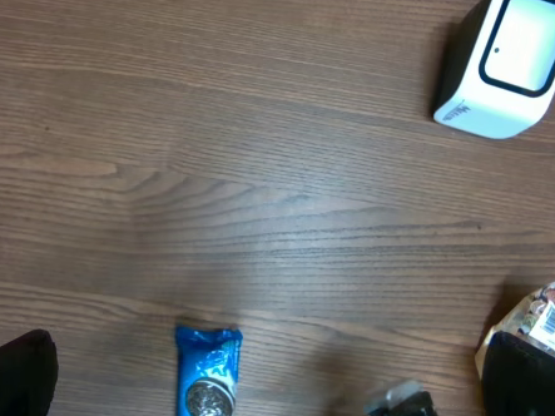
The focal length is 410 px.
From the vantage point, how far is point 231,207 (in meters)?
0.396

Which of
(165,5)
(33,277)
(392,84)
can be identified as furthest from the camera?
(392,84)

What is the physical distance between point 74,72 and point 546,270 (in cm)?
52.5

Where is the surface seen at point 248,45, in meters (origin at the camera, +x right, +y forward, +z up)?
(-0.029, 0.413, 0.165)

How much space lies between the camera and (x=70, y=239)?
0.372 meters

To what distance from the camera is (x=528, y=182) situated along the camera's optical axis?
17.50 inches

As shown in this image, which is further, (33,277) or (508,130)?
(508,130)

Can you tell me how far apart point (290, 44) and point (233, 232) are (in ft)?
0.660

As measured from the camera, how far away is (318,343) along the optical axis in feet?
1.304

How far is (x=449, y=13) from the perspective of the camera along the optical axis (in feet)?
1.470

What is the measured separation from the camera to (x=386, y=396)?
269 millimetres

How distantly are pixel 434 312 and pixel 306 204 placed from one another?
0.171 m

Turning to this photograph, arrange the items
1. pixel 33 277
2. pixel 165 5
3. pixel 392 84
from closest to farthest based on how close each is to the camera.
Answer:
pixel 33 277 → pixel 165 5 → pixel 392 84

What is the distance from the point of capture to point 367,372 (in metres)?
0.402

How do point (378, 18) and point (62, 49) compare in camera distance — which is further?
point (378, 18)

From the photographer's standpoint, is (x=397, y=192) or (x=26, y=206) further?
(x=397, y=192)

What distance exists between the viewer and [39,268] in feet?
1.200

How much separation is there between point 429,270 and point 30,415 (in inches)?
15.59

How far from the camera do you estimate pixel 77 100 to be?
38.4 centimetres

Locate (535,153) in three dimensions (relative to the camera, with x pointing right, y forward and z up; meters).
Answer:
(0.281, 0.449, 0.059)

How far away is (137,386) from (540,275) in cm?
42.5

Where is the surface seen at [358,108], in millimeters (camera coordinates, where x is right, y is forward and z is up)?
(84, 424, 103)

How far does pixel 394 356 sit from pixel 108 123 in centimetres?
36.2
